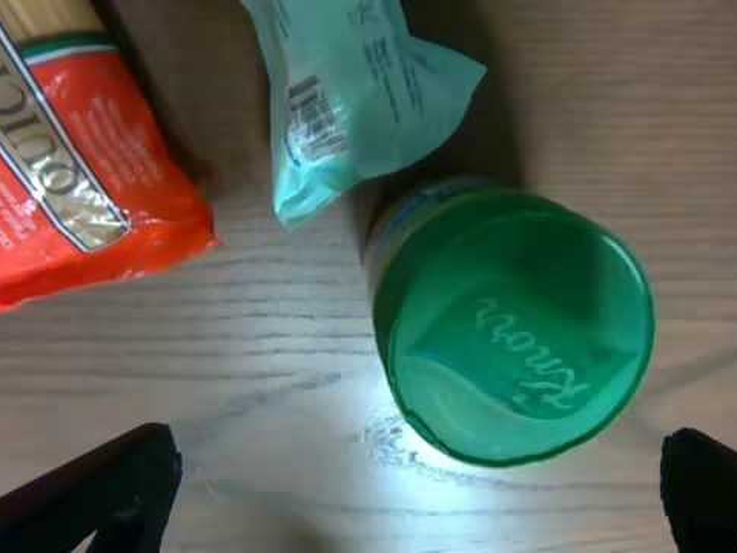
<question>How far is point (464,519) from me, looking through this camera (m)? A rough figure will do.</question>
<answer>0.23 m</answer>
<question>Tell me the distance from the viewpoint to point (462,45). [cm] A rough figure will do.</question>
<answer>17 cm</answer>
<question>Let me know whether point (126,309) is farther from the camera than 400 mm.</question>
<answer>No</answer>
